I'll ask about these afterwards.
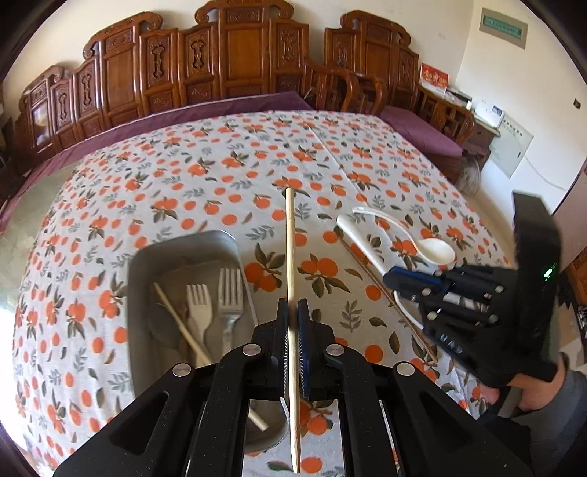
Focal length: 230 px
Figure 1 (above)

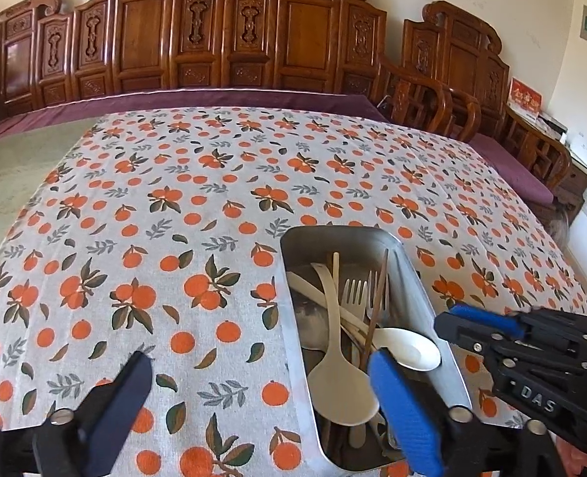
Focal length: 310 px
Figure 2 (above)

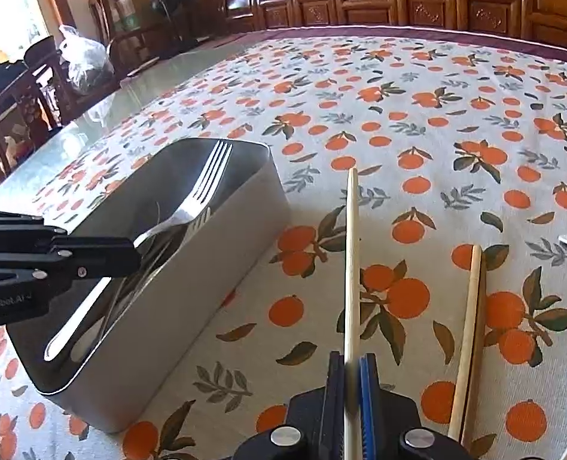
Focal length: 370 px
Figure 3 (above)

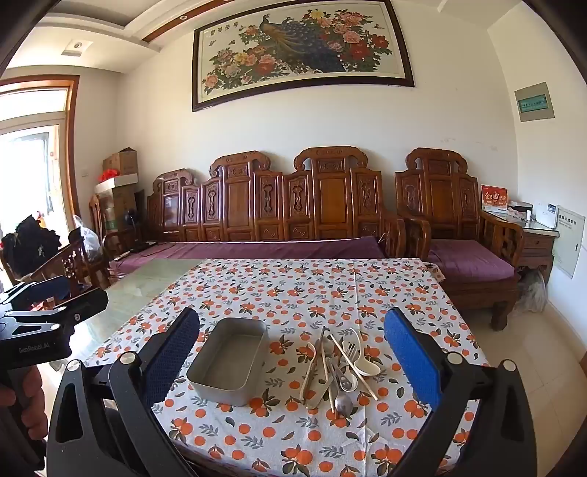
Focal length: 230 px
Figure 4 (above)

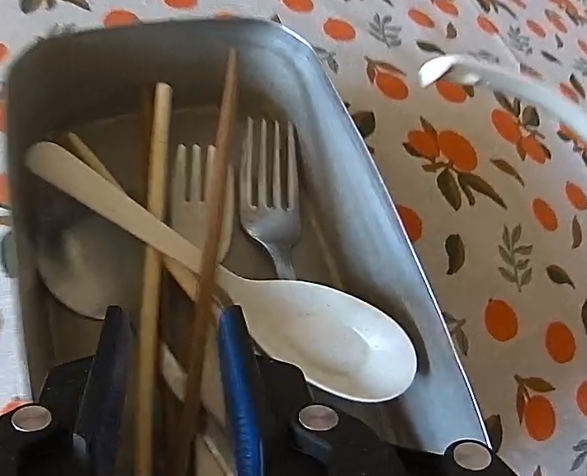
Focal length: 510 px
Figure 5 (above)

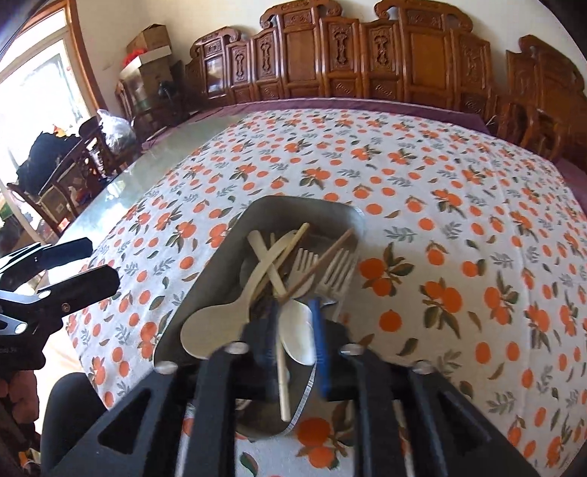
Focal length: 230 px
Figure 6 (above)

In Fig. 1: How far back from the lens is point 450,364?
Looks like 20.1 centimeters.
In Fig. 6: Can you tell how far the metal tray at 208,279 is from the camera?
Somewhere near 19.8 centimeters.
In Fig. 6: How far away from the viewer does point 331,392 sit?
6.3 centimeters from the camera.
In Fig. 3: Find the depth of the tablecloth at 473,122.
Roughly 31.2 centimeters from the viewpoint.
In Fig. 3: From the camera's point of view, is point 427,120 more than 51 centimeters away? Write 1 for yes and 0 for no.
0
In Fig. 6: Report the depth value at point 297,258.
Its depth is about 22.5 centimeters.
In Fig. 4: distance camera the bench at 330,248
Close to 136.1 centimeters.
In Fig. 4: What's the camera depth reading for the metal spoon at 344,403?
I'd estimate 30.9 centimeters.
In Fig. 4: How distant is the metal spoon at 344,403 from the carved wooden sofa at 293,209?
My estimate is 138.8 centimeters.
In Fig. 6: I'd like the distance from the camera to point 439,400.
Looks like 4.8 centimeters.
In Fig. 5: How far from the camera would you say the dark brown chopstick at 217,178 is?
I'd say 19.3 centimeters.
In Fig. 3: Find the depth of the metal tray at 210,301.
Maybe 21.5 centimeters.
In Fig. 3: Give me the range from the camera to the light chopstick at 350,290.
It's 13.8 centimeters away.
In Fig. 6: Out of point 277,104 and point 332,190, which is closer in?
Going with point 332,190.
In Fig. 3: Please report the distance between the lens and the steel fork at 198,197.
The camera is 27.5 centimeters from the steel fork at 198,197.
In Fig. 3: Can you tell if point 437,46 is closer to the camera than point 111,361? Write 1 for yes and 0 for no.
0
